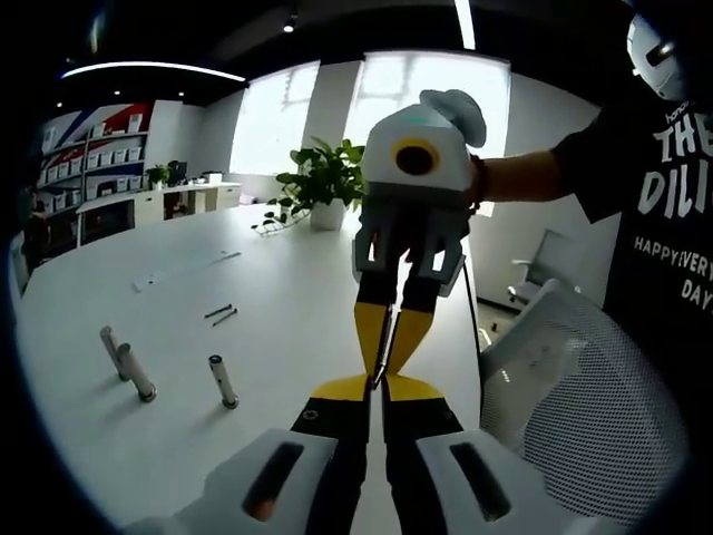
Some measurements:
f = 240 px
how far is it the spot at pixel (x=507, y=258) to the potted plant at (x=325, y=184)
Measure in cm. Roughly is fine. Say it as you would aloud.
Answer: Two hundred six centimetres.
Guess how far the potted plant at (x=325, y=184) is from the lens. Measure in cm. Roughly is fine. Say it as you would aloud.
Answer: Seventy-eight centimetres.
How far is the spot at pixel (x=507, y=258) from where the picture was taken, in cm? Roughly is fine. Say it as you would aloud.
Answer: Two hundred twelve centimetres.
